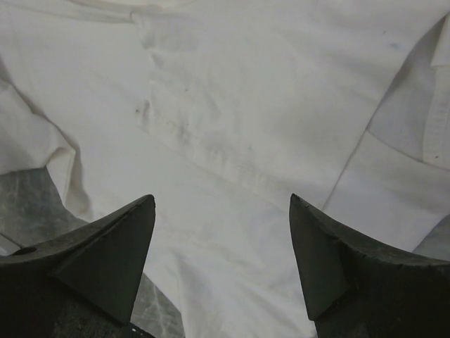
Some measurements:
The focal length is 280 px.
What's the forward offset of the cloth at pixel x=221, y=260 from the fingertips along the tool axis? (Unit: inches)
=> Roughly 1.0 in.
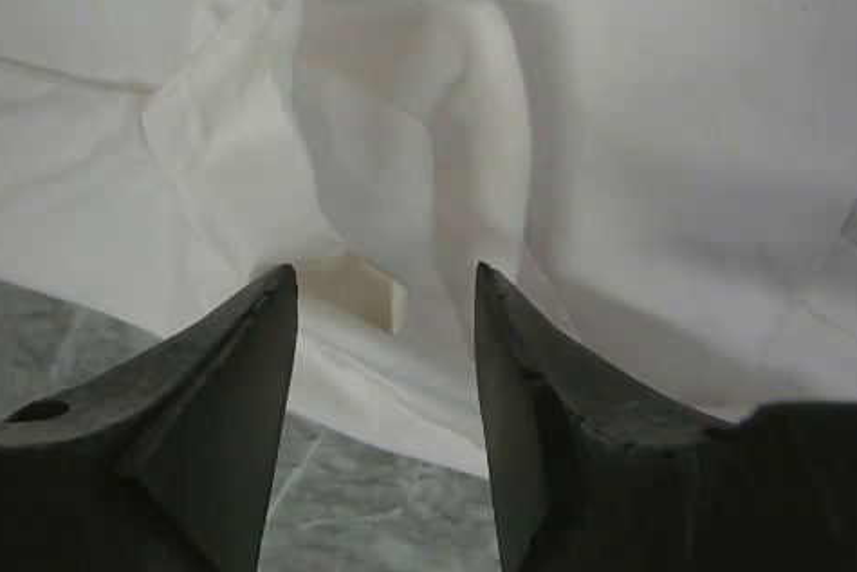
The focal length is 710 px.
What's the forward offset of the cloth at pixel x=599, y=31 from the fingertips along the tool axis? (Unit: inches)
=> Roughly 2.9 in.
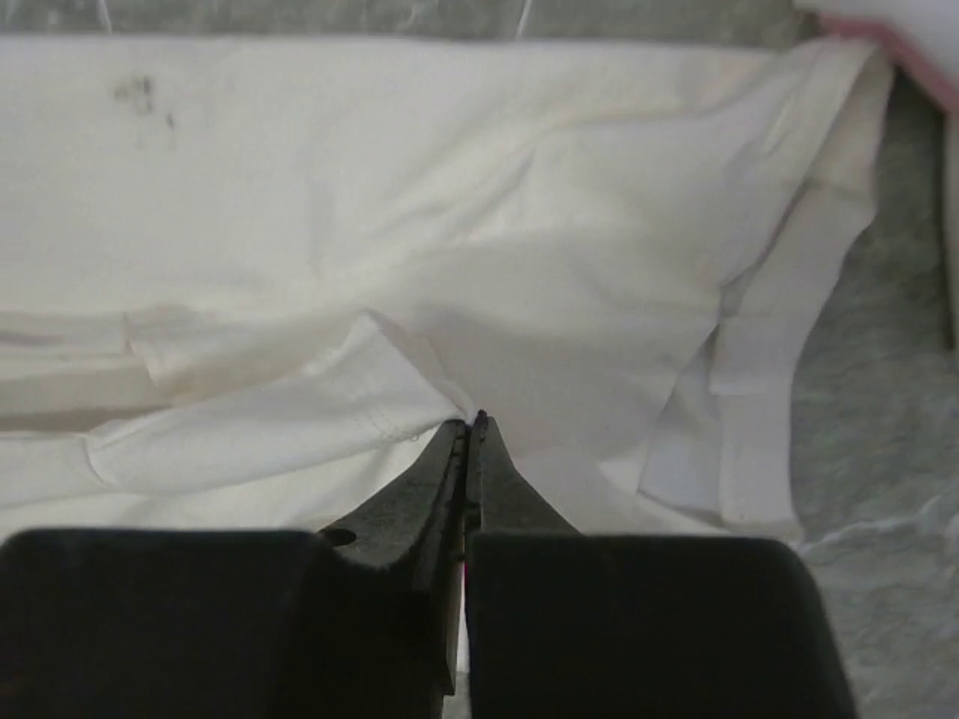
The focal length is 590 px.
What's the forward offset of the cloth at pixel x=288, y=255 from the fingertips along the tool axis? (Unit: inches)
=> Roughly 3.5 in.
